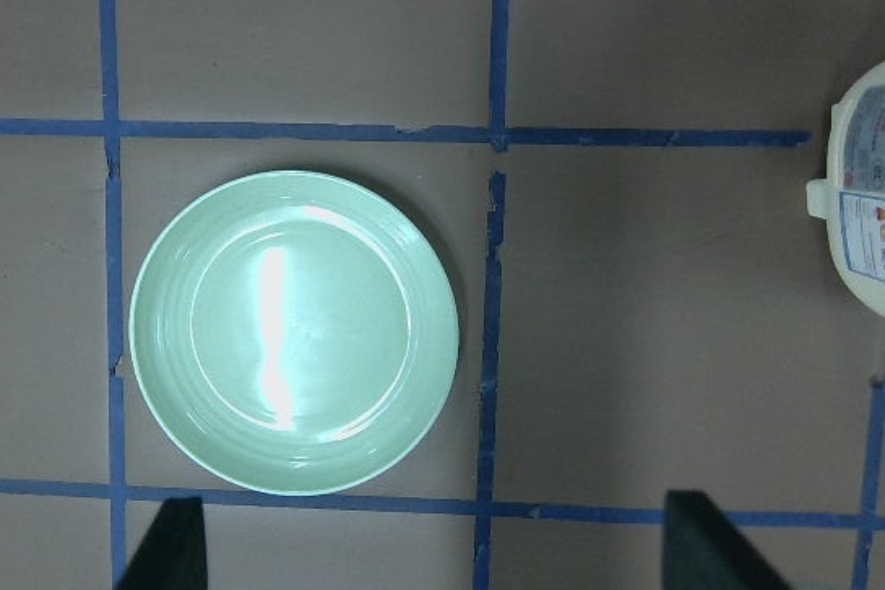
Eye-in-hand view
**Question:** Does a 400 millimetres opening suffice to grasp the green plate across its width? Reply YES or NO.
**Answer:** YES

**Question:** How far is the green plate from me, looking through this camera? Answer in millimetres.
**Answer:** about 486 millimetres

